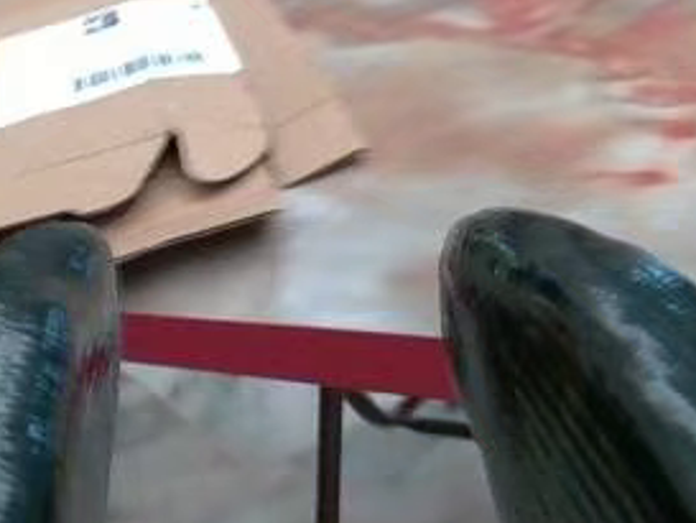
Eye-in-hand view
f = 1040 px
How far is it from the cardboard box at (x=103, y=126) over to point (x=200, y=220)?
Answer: ~78 mm
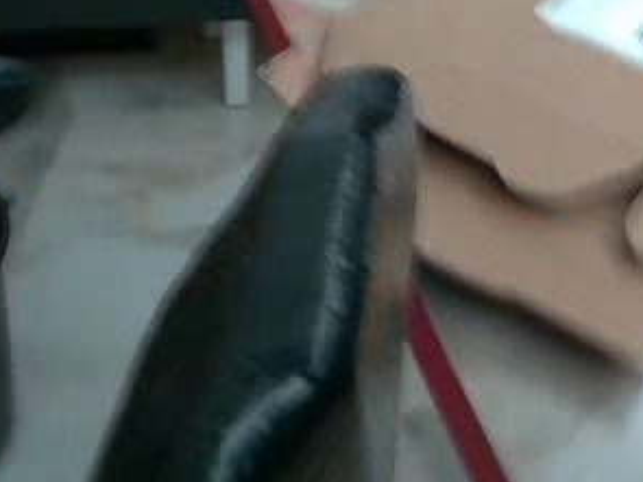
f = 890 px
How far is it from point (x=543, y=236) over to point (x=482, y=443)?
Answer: ~53 mm
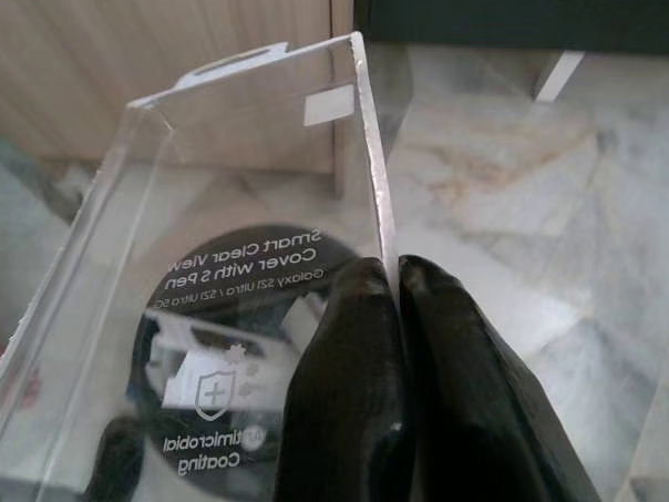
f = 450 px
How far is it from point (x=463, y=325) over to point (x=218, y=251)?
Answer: ~88 mm
